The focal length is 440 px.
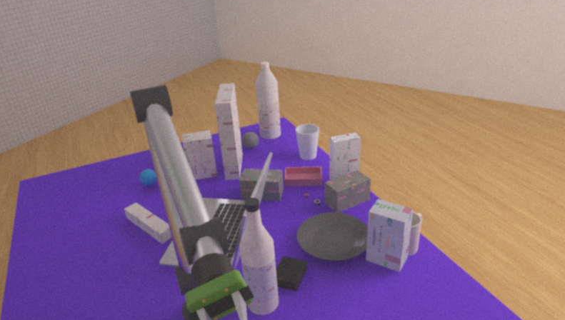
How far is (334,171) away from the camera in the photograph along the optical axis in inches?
56.74

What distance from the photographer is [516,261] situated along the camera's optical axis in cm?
231.7

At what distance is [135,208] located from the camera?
1.373 m

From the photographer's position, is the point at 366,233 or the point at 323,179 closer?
the point at 366,233

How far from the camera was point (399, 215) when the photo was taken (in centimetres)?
107.0

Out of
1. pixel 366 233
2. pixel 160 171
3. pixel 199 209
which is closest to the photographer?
pixel 199 209

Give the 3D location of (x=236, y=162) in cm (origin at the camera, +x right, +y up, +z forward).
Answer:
(-16.2, -0.9, 152.4)

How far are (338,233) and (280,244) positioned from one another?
6.84 inches

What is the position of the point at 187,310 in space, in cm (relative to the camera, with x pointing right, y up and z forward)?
(-22.1, -34.9, 101.1)

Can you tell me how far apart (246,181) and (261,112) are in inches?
17.56

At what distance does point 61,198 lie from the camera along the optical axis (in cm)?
151.7

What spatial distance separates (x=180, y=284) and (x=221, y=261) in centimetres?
32.3

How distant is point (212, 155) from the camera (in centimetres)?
154.1

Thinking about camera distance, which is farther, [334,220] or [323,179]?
[323,179]

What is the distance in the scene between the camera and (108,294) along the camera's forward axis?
1.114m

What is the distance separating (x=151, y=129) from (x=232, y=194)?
68.1 centimetres

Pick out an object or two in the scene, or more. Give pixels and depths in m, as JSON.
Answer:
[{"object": "cup", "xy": [307, 141], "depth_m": 1.600}, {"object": "box", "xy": [291, 273], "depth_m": 1.104}, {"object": "ball", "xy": [250, 140], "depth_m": 1.711}]

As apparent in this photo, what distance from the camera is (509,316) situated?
39.03 inches
